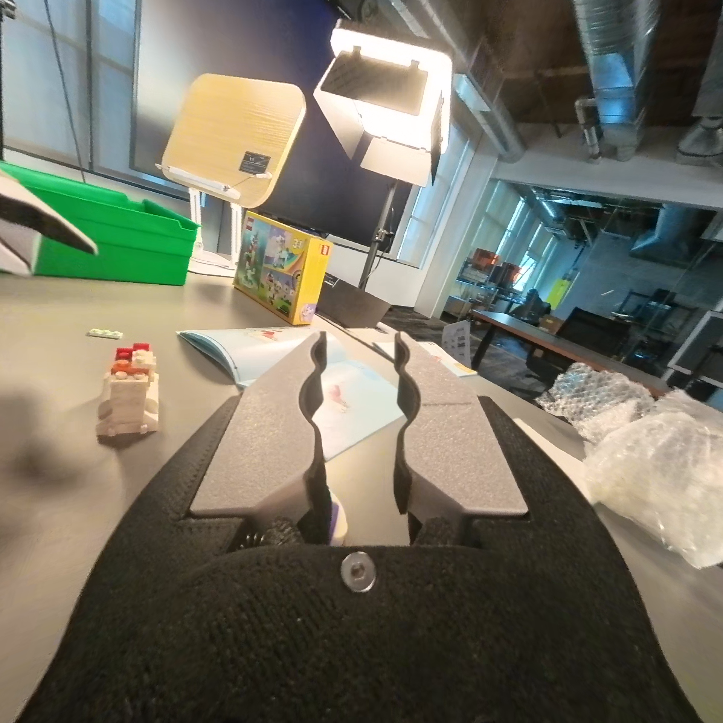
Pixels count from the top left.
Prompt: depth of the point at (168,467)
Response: About 73 millimetres.

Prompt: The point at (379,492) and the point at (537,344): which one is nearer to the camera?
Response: The point at (379,492) is the nearer one.

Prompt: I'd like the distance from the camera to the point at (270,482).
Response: I'd estimate 69 millimetres.

